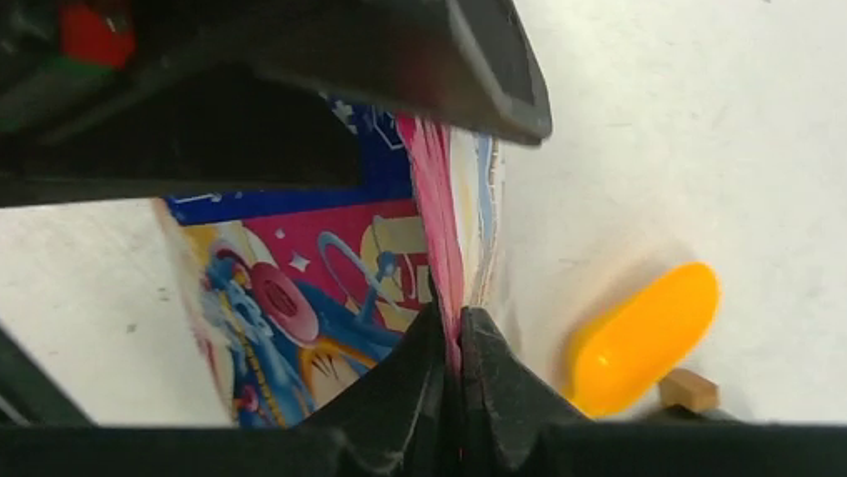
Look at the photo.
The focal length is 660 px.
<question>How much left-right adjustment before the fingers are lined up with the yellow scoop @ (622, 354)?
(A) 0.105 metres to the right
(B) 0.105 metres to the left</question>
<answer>(A)</answer>
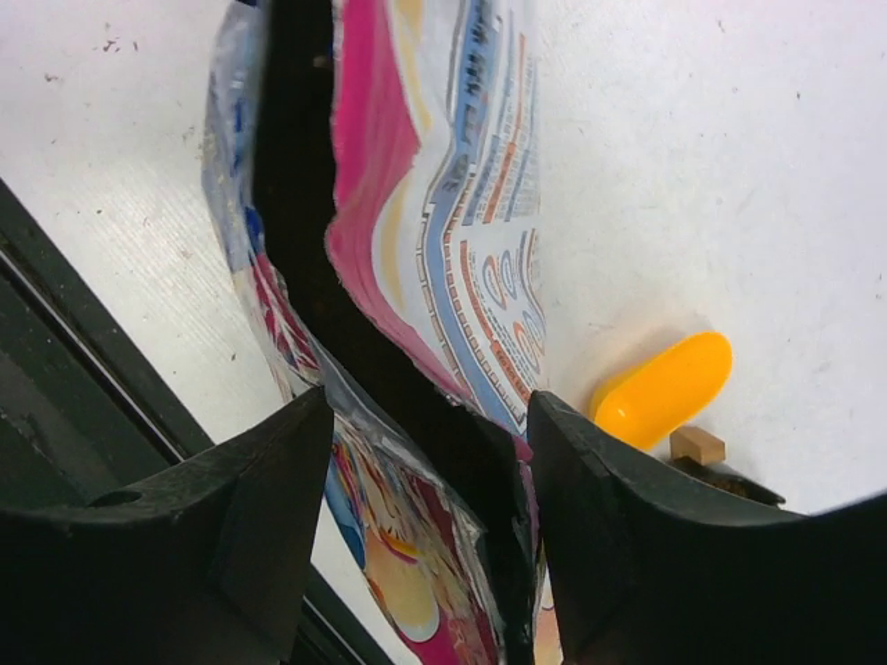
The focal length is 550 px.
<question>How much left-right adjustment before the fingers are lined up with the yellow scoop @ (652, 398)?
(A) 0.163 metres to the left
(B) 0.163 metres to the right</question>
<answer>(B)</answer>
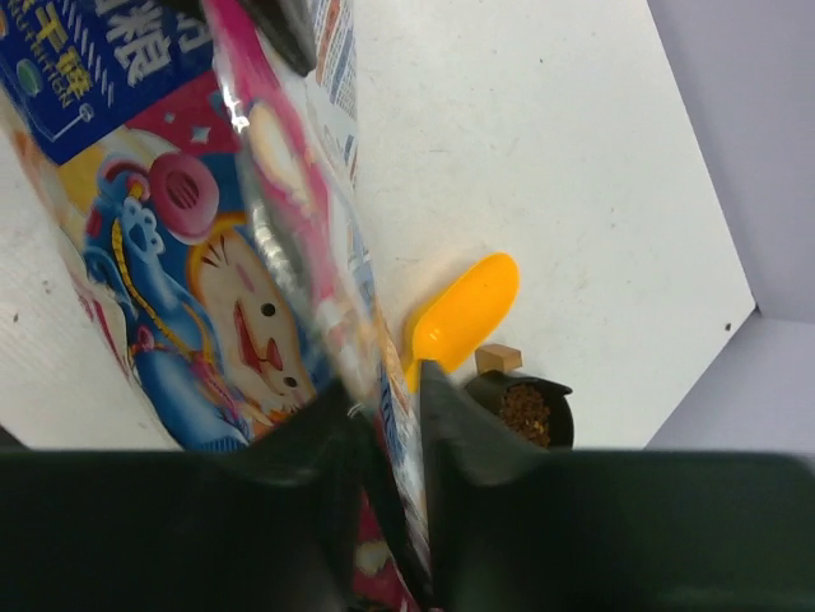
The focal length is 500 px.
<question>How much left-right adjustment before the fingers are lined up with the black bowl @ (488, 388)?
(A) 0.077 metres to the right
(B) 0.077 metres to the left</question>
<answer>(A)</answer>
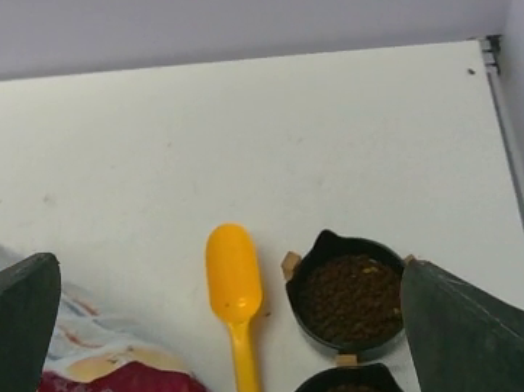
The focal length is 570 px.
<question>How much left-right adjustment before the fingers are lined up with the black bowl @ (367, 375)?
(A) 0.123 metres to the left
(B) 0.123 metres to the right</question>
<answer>(B)</answer>
